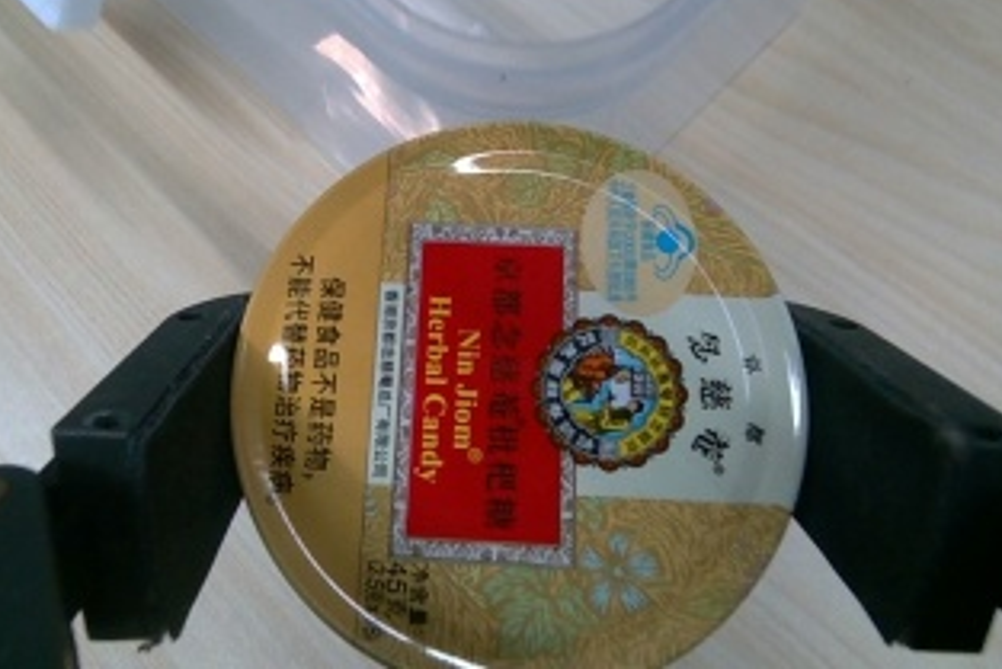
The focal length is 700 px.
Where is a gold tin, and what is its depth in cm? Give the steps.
Pixel: (523, 420)
Opposite edges: (235, 395), (801, 395)
Size in the image = 801 − 235 = 566 px
Physical size ≈ 6.0 cm
Distance from the camera = focal length × physical size ÷ size in the image = 700 × 6.0 ÷ 566 = 7.4 cm
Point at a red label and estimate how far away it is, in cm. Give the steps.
Pixel: (484, 478)
Opposite edges: (482, 538), (493, 244)
Size in the image = √((493 − 482)² + (538 − 244)²) = 294 px
Physical size ≈ 3.1 cm
Distance from the camera = focal length × physical size ÷ size in the image = 700 × 3.1 ÷ 294 = 7.4 cm
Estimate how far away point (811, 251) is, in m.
0.21
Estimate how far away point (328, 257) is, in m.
0.08
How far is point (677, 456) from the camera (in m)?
0.07
